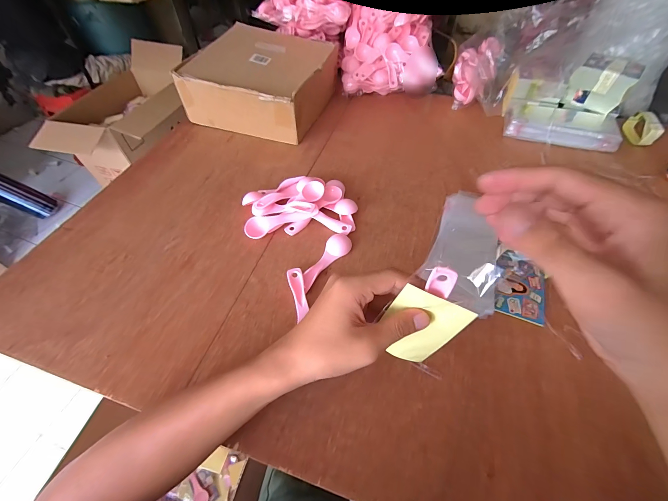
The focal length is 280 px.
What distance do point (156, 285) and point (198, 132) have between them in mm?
391

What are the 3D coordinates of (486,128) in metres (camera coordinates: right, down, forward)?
(0.339, -0.271, 0.632)

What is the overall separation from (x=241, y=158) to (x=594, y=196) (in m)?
0.549

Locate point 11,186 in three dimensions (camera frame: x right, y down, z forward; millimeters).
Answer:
(-2224, -437, 1958)

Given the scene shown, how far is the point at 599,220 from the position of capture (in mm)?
155

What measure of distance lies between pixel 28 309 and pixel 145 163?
12.37 inches

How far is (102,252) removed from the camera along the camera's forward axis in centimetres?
43.4

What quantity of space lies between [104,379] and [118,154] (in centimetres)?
193.5

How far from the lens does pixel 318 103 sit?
0.644 metres

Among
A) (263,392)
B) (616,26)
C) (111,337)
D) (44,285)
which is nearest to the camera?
(263,392)

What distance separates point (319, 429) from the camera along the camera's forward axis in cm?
29.3

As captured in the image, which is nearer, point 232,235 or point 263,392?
point 263,392

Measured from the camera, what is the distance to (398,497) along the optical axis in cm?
26.0

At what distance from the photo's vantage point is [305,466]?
0.899ft

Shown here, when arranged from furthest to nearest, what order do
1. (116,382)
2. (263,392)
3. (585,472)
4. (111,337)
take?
(111,337) > (116,382) > (585,472) > (263,392)

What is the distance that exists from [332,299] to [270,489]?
0.466 meters

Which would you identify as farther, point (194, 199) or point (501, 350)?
point (194, 199)

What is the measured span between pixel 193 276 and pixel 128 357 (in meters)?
0.120

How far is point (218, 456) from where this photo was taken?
929 mm

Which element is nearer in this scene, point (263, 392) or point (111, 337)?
point (263, 392)

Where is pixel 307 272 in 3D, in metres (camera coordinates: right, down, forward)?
(-0.037, 0.030, 0.395)

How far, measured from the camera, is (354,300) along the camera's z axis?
0.749ft

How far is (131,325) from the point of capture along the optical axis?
36.5cm
